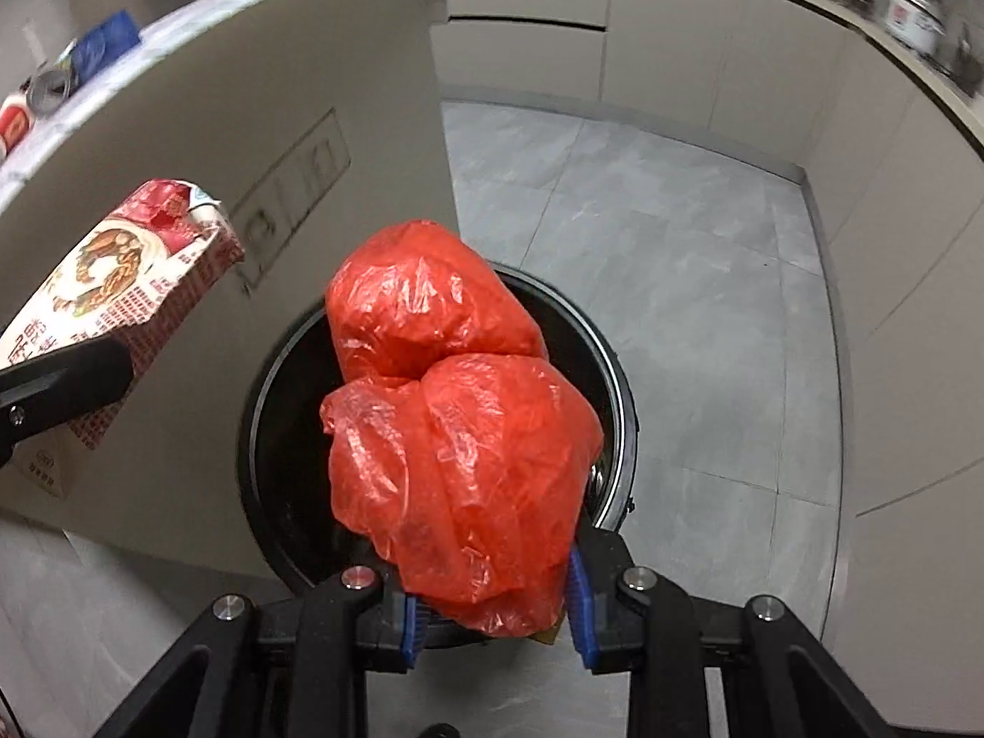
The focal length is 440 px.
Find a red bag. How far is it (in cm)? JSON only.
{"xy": [412, 299], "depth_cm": 9.9}
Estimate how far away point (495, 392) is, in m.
0.09
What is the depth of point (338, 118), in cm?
36.9
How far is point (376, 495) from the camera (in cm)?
7.9
